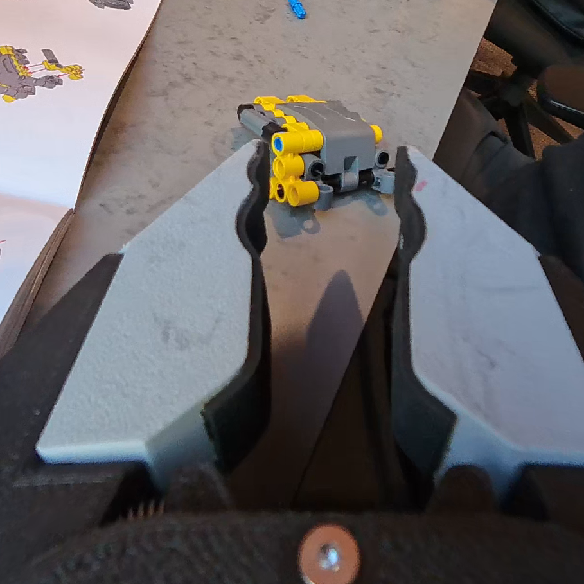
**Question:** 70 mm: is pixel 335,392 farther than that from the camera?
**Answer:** yes

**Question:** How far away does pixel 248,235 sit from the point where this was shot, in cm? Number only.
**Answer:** 10.4

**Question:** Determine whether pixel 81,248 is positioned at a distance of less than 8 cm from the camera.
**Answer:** no

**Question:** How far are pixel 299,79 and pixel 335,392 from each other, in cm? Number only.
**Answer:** 14.7

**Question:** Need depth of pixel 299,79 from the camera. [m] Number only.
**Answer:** 0.228

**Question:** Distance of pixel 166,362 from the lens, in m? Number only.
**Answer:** 0.079

